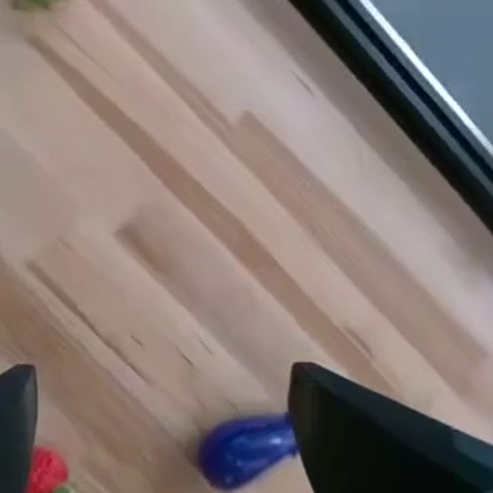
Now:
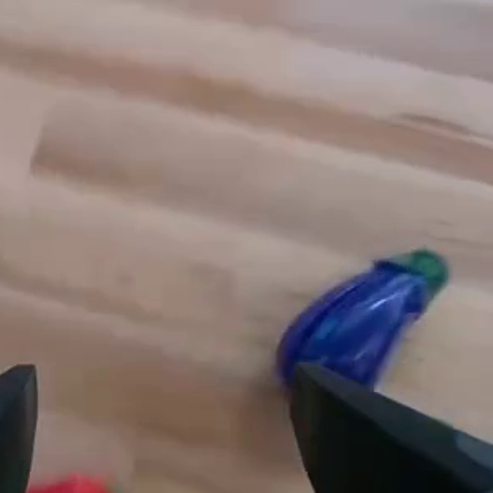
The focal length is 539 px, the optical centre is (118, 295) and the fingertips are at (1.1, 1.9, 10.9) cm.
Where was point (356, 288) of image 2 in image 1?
[268, 425]
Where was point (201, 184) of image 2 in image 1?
[212, 303]
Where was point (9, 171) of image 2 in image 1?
[100, 227]
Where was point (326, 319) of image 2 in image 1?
[242, 435]
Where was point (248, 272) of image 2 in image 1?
[210, 373]
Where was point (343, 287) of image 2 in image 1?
[260, 420]
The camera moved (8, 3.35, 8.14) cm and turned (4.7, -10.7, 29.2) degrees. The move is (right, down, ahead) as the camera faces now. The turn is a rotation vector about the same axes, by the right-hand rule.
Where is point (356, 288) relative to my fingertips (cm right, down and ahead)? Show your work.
In image 1: (268, 425)
Lens distortion: small
Without the rotation = (268, 425) rotated by (-4.7, 10.7, -29.2) degrees = (446, 357)
Shift in x = 446 - 356 = 90 px
Pixels from centre = 446 - 118 = 328 px
Depth = (focal length · move right - pixels from centre · move ahead) / shift = (539 · 8 - 328 · 8.14) / 90 = (4312 - 2669.92) / 90 = 1642.08 / 90 = 18.2 cm
Right of the camera = (x - centre x) · depth / focal length = (356 - 118) · 18.2 / 539 = 8.0 cm
Down from the camera = (y - centre y) · depth / focal length = (288 - 295) · 18.2 / 539 = -0.2 cm
Offset = (right, down, depth) - fingertips = (8.0, -0.2, 18.2) - (1.1, 1.9, 10.9) = (6.9, -2.1, 7.3) cm
If I closed now, would that point be between the fingertips? no
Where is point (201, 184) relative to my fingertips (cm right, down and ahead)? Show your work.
In image 1: (212, 303)
Lens distortion: small
Without the rotation = (212, 303) rotated by (-4.7, 10.7, -29.2) degrees = (319, 272)
Shift in x = 319 - 201 = 118 px
Pixels from centre = 319 - 118 = 201 px
Depth = (focal length · move right - pixels from centre · move ahead) / shift = (539 · 8 - 201 · 8.14) / 118 = (4312 - 1636.14) / 118 = 2675.86 / 118 = 22.7 cm
Right of the camera = (x - centre x) · depth / focal length = (201 - 118) · 22.7 / 539 = 3.5 cm
Down from the camera = (y - centre y) · depth / focal length = (184 - 295) · 22.7 / 539 = -4.7 cm
Offset = (right, down, depth) - fingertips = (3.5, -4.7, 22.7) - (1.1, 1.9, 10.9) = (2.4, -6.6, 11.8) cm
If I closed now, would that point be between the fingertips? no
